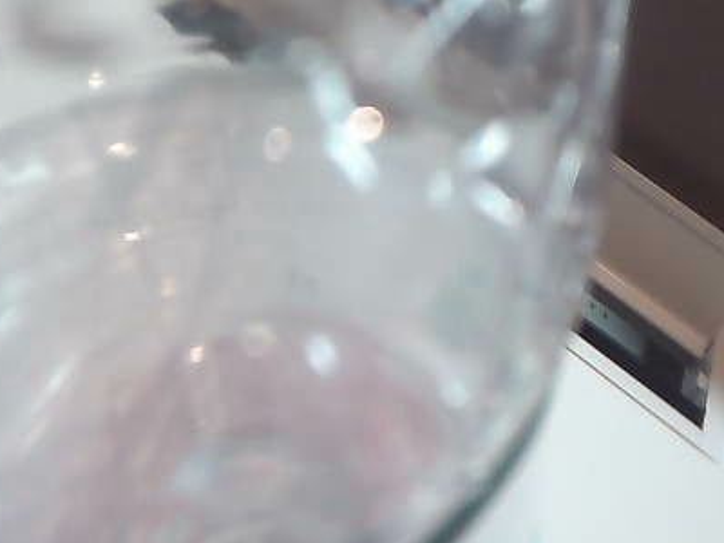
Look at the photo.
### How far is the surface at <607, 161> from me, looking through this camera?
approx. 46.9 cm

### Please determine how far apart the surface at <715, 64> and the surface at <695, 67> are.
approx. 1.0 cm

### Is the surface at <695, 67> at less than 60 cm from the camera?
yes

### Tell me the distance from the viewpoint to the surface at <632, 73>.
approx. 45.1 cm

### Could you check if the surface at <614, 332> is closer to the camera than 60 cm?
yes

